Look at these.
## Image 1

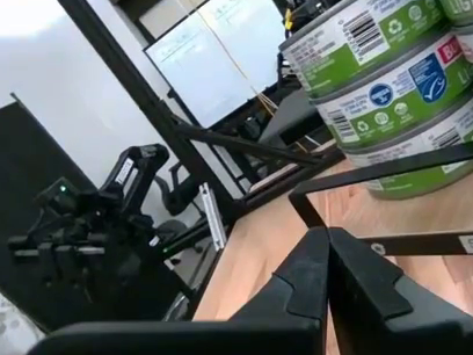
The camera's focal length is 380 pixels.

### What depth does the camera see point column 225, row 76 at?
Roughly 3.36 m.

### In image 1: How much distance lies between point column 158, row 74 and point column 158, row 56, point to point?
Roughly 0.16 m.

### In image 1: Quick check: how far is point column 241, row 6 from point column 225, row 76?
Roughly 0.59 m.

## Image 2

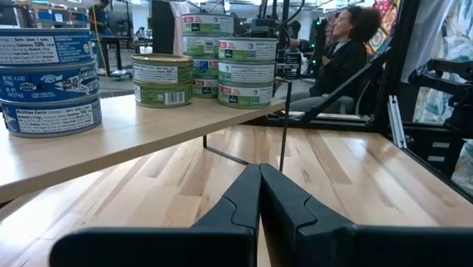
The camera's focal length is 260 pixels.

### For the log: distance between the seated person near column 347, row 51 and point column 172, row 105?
Roughly 1.69 m.

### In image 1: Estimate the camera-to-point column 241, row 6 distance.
Roughly 3.10 m.

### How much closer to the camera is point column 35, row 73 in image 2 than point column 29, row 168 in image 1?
2.49 m.

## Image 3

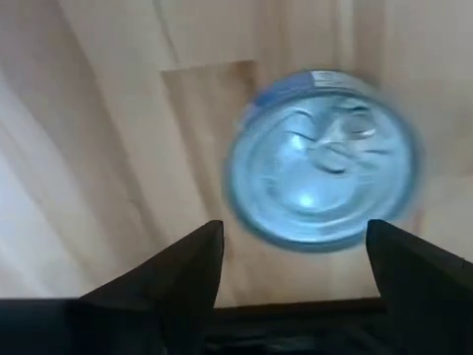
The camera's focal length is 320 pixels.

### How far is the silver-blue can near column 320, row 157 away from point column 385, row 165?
Roughly 0.03 m.

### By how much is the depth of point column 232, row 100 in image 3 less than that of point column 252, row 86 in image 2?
0.20 m.

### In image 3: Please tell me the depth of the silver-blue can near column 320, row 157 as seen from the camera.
Roughly 0.15 m.

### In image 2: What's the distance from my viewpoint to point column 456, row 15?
Roughly 2.69 m.

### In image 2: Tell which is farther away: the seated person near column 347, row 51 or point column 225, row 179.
The seated person near column 347, row 51.

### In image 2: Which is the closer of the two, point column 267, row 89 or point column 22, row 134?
Point column 22, row 134.

